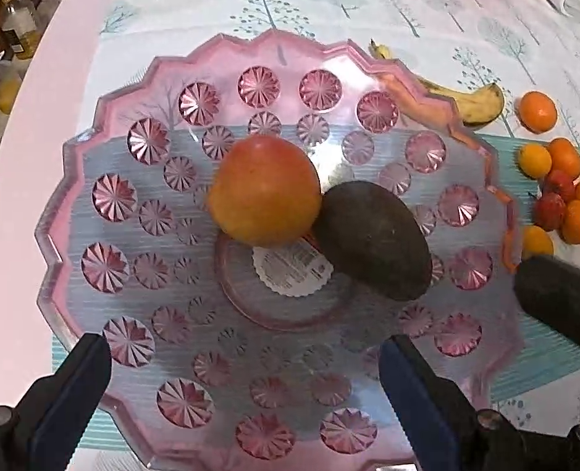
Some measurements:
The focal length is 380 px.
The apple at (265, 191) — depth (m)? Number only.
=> 0.194
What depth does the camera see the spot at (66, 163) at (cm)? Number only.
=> 18.1
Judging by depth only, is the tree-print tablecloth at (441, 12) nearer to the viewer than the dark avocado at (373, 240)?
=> Nope
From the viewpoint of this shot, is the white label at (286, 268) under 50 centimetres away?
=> Yep
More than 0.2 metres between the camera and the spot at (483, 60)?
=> Yep
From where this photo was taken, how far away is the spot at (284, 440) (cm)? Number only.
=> 16.9
